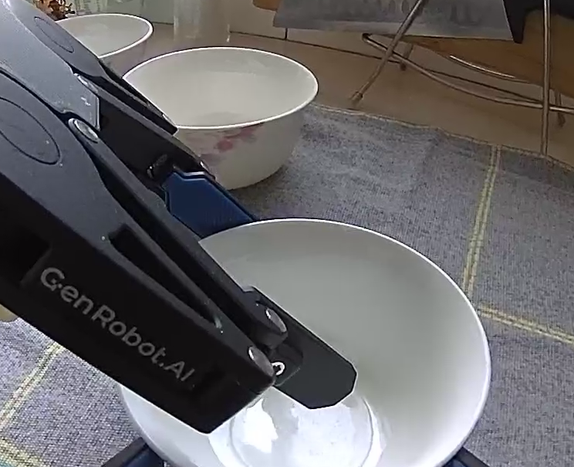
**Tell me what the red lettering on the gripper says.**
The lettering on the gripper is white rather than red, and it reads "GenRobot.AI".

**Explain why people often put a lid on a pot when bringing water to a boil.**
A lid traps heat and steam, so the water boils faster and uses less energy.

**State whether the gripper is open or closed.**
I can't tell for sure.

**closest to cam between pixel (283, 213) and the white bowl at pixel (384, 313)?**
For pixel (283, 213) versus the white bowl at pixel (384, 313), closer to the camera is the white bowl at pixel (384, 313).

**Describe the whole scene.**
A black gripper reaches over a white bowl in the foreground, with more white bowls behind it. They rest on a grey woven cloth with yellowish lines. Thin metal legs of some furniture can be seen in the background.

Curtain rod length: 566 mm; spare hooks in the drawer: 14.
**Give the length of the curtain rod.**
The curtain rod is 566 mm long.

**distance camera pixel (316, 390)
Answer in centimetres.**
The camera is separated from pixel (316, 390) by 14.3 cm.

